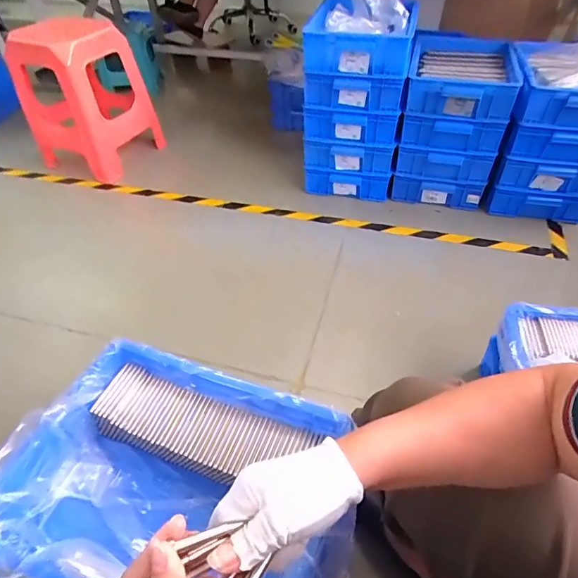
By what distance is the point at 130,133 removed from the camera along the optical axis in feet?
4.979

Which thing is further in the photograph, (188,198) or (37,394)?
(188,198)

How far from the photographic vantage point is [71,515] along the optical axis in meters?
0.623

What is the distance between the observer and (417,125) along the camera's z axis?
1.208m

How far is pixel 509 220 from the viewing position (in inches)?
51.27

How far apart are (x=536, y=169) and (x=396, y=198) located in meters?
0.412

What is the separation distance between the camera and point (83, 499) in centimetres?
62.8

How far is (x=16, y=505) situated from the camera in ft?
1.809

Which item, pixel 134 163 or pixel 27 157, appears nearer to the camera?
pixel 134 163

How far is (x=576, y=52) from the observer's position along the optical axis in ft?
3.998

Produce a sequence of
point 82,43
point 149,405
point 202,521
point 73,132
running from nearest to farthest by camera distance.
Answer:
point 202,521 → point 149,405 → point 82,43 → point 73,132

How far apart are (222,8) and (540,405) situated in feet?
8.609

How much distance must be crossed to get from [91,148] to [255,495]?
146.2 cm

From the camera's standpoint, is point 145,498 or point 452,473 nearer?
point 452,473

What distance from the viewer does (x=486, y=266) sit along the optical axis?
1218mm

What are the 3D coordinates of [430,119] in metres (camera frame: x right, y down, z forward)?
(0.401, -0.480, 1.188)

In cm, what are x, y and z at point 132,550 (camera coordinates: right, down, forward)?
(-20.5, 34.3, 57.1)

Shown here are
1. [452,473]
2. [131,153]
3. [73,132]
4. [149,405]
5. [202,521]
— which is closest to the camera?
[452,473]

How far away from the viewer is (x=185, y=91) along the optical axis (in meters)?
2.505

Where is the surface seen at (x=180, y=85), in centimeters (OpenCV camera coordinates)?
(-62.4, -117.4, 246.1)

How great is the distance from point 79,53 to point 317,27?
73.4cm

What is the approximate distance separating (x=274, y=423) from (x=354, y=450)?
321 millimetres

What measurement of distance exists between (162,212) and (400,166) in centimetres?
82.0
